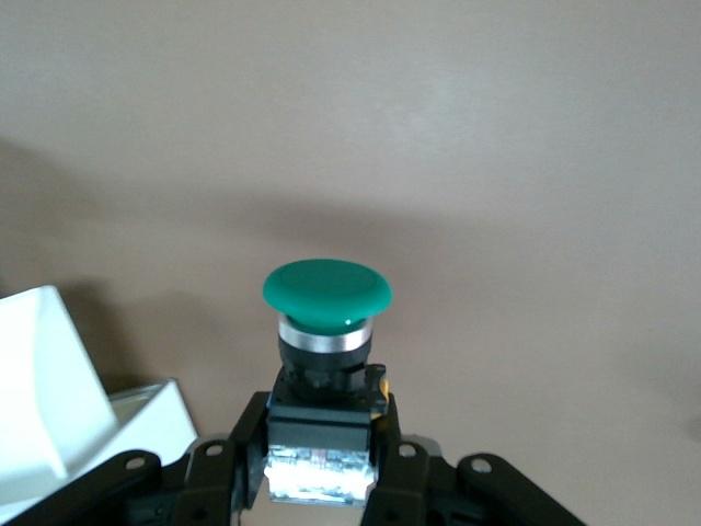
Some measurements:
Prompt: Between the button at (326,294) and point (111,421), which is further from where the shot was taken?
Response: Point (111,421), it's more distant.

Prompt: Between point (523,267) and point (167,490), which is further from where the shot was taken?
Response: Point (523,267), it's more distant.

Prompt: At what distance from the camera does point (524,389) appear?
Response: Depth: 0.39 metres.

